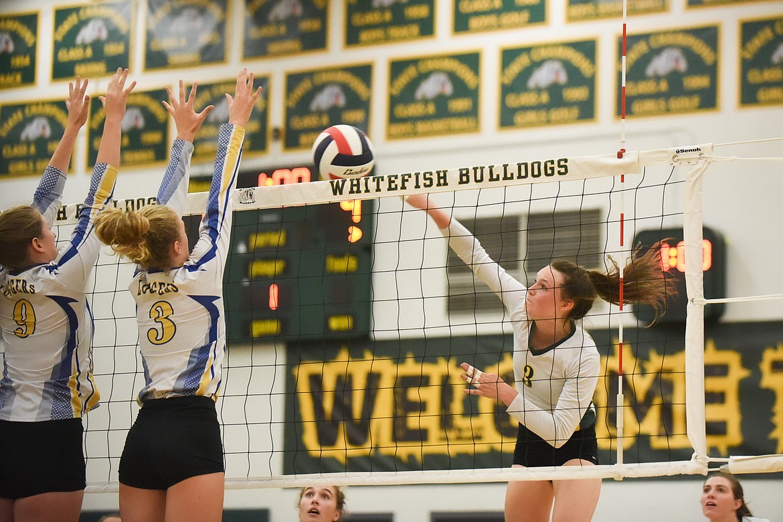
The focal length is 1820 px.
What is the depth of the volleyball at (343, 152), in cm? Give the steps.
Edges: (312, 152), (373, 152)
Real size ~ 32.8 cm
Apparent size = 373 - 312 = 61 px
Distance from the camera = focal length * real size / apparent size = 1820 * 32.8 / 61 = 978.6 cm
